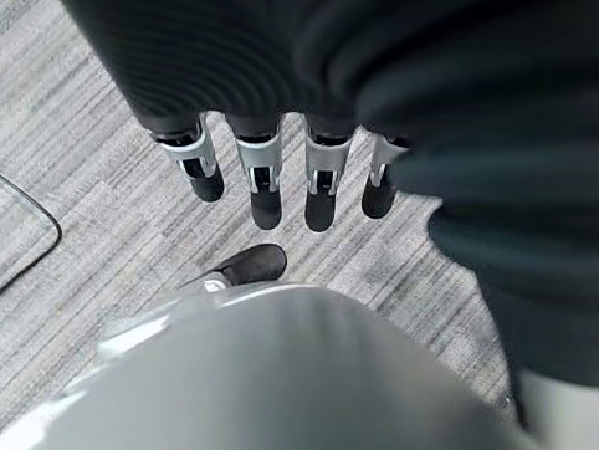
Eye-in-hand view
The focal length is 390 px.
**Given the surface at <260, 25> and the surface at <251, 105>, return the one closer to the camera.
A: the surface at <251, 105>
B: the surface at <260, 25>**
B: the surface at <260, 25>

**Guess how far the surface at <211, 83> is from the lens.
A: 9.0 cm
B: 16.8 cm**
A: 9.0 cm

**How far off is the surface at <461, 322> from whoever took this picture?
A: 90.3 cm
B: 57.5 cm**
B: 57.5 cm

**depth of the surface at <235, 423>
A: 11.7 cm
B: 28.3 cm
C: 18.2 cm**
A: 11.7 cm

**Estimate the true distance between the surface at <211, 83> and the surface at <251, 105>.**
1.0 cm

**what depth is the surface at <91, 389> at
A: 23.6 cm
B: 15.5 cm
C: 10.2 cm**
B: 15.5 cm

